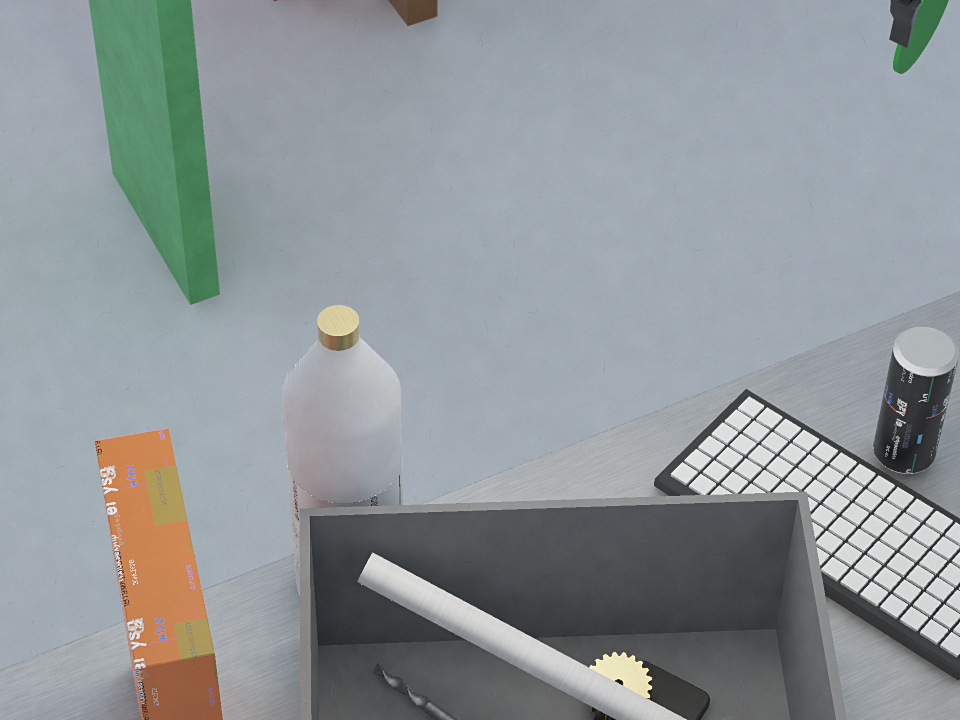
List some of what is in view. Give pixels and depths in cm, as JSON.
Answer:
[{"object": "can", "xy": [915, 399], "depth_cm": 202.5}, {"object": "keyboard", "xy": [855, 520], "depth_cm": 204.7}]

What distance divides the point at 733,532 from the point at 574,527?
12.2cm

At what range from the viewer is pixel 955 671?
77.05 inches

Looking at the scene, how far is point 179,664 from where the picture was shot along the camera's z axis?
1.63m

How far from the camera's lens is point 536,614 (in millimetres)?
1959

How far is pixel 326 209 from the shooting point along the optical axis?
11.105 feet

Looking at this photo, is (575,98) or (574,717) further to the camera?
(575,98)

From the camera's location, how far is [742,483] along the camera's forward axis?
207.1 centimetres

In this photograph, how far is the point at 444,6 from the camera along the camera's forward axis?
3.66m

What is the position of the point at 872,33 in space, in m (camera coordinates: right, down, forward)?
(0.572, -0.476, 3.635)

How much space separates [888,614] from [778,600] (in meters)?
0.10

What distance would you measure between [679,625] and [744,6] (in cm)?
185.7

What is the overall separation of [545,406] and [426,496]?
8.20 inches

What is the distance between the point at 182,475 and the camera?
3.08 metres

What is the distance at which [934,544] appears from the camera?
2.04 m

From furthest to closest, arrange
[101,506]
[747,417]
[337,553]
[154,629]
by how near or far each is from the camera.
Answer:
[101,506] > [747,417] > [337,553] > [154,629]

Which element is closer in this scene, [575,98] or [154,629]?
[154,629]

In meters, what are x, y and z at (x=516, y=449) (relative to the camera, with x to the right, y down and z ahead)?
(0.046, 0.112, 3.111)
